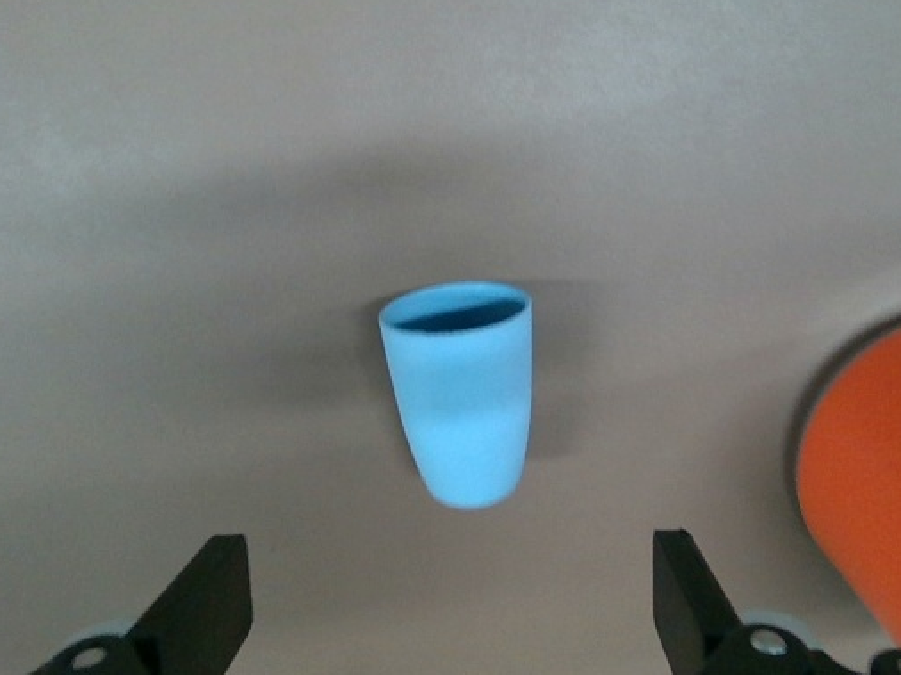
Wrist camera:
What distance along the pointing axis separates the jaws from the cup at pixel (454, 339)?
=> 0.167 m
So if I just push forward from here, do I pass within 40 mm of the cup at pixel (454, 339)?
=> Yes
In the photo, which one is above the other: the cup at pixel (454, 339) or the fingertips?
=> The cup at pixel (454, 339)
